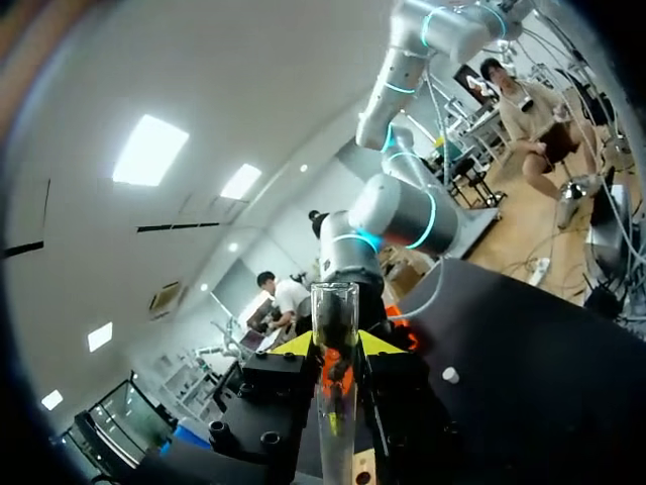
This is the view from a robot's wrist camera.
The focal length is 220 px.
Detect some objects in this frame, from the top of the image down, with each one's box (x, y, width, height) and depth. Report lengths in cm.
ceiling light panel: [221, 164, 40, 36], 289.9 cm
cardboard box: [388, 263, 35, 36], 223.4 cm
small white cap: [442, 367, 17, 17], 26.0 cm

